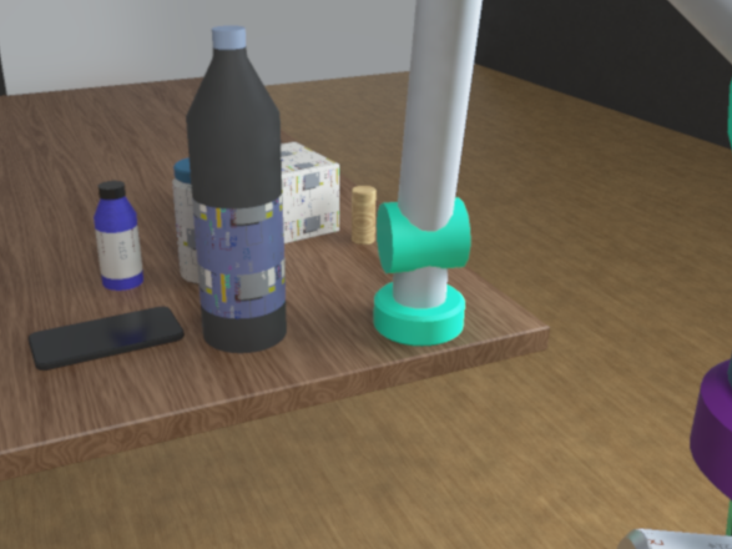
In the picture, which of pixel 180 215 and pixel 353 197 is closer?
pixel 180 215

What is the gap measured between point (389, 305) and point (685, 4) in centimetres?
53.9

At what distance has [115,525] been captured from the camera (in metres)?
1.764

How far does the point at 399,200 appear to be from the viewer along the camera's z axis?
2.661 ft

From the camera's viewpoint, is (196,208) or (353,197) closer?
(196,208)

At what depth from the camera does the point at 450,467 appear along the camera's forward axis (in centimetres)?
197.2

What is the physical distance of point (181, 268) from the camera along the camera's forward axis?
970 millimetres

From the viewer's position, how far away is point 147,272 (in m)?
0.997

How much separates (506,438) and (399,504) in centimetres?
36.9

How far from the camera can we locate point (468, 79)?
730mm

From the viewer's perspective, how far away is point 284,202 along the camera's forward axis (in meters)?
1.058

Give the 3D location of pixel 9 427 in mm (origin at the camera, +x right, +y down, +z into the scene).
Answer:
(-312, 134, 712)

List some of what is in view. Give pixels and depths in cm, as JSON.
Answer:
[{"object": "cylinder", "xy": [363, 215], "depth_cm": 106.3}, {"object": "bottle", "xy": [117, 238], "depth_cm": 92.6}, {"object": "phone", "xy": [104, 337], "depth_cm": 83.8}]

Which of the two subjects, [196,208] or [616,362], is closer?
[196,208]

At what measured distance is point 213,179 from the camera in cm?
75.4

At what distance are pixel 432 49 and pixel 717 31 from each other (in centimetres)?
39.7

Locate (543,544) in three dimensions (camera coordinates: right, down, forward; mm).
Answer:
(365, 558, 1754)

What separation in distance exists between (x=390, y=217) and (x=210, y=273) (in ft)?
0.602
